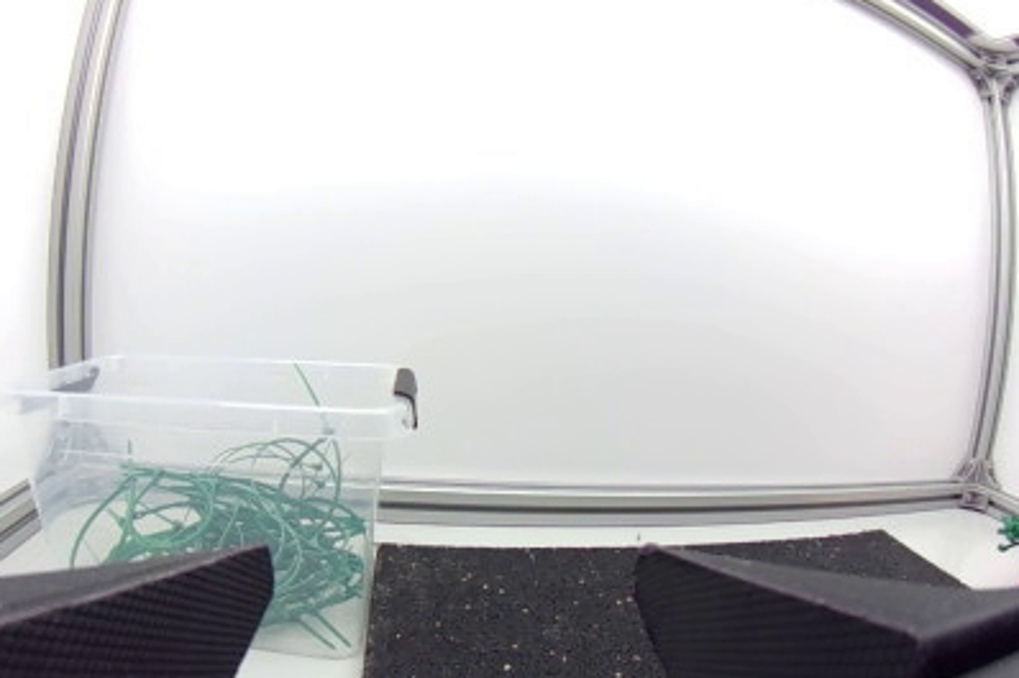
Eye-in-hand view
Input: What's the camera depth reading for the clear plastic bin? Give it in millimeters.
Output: about 309 mm
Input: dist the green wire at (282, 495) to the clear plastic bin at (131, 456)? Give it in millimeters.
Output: about 97 mm
